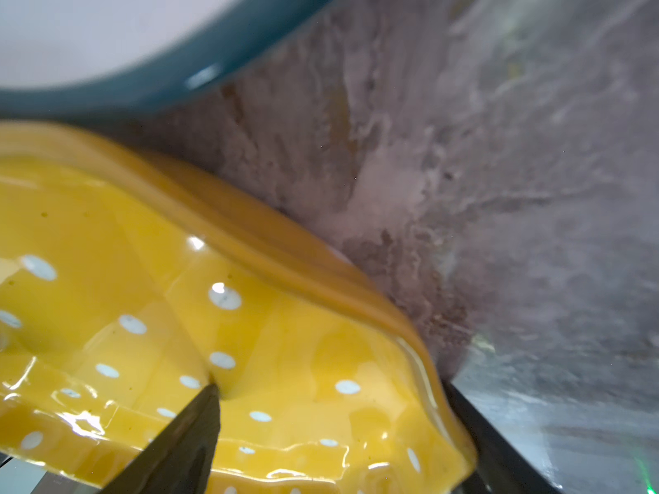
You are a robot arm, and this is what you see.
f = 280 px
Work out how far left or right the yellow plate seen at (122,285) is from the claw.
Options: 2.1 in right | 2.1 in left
2.1 in left
